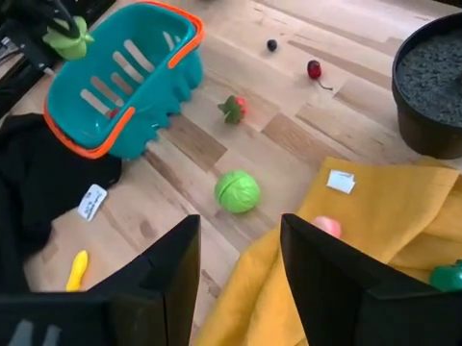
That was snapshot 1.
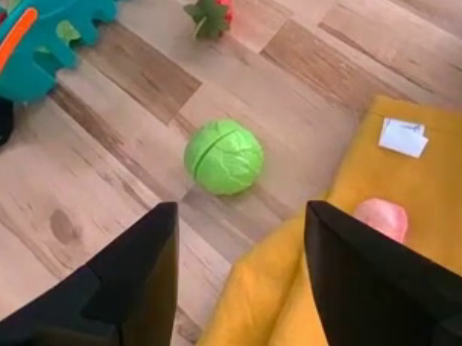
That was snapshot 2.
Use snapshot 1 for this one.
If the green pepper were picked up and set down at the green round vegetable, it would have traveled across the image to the left.
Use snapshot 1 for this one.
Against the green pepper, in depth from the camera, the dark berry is farther.
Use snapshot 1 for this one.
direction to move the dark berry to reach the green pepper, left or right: right
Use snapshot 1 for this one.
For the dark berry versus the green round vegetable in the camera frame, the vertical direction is up.
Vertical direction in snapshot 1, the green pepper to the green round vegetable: up.
